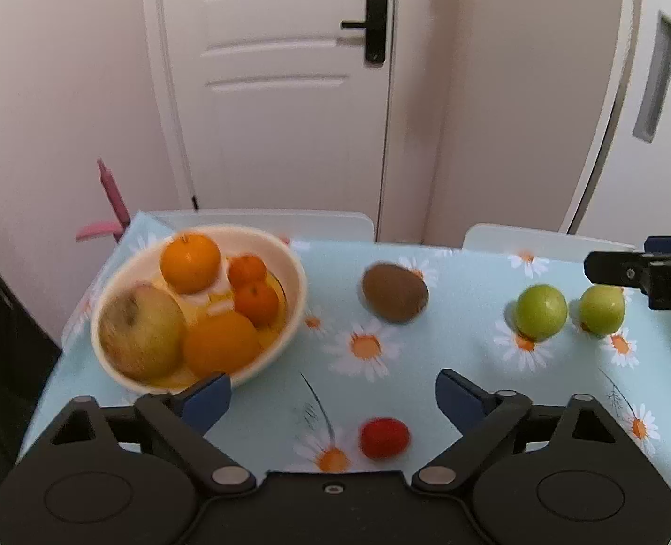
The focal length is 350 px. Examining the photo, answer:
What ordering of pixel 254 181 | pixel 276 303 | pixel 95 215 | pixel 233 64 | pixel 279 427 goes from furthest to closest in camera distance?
pixel 254 181
pixel 233 64
pixel 95 215
pixel 276 303
pixel 279 427

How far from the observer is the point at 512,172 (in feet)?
1.98

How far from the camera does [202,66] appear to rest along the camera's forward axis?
3.241 ft

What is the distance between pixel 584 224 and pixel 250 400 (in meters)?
0.51

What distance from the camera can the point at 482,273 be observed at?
35.9 cm

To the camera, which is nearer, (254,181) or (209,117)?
(209,117)

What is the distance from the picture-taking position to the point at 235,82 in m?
1.03

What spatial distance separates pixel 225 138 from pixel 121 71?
0.48 metres

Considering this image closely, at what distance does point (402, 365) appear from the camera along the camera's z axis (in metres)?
0.28

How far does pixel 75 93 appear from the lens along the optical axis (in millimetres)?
634

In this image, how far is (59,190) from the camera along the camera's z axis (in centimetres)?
65.6

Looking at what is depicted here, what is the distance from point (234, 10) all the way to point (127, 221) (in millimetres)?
840

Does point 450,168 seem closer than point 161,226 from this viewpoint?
No

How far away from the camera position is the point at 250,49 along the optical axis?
0.96m

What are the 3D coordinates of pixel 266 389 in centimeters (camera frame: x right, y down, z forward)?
(-5.4, 9.1, 25.9)

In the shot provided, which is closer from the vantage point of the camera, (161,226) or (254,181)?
(161,226)

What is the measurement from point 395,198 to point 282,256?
42.13 inches

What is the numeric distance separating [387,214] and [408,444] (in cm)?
121.7

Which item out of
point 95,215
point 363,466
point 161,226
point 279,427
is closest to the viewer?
point 363,466

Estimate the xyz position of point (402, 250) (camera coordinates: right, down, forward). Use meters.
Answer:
(0.074, -0.025, 0.381)

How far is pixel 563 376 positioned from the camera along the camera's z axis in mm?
262

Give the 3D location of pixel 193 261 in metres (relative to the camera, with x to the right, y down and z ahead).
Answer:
(-0.129, -0.011, 0.302)

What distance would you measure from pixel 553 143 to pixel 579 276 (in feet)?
0.74
